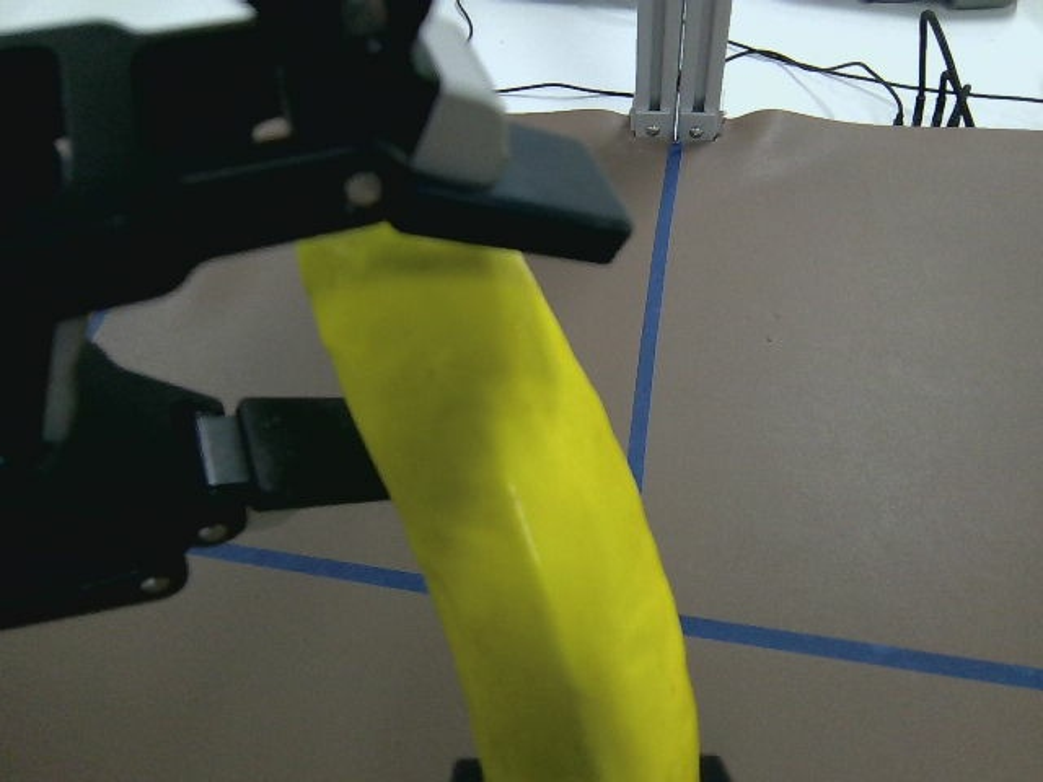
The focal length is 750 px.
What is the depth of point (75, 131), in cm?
8.9
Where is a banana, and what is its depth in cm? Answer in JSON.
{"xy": [476, 406], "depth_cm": 11.7}
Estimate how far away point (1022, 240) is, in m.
0.492
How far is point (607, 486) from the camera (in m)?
0.129
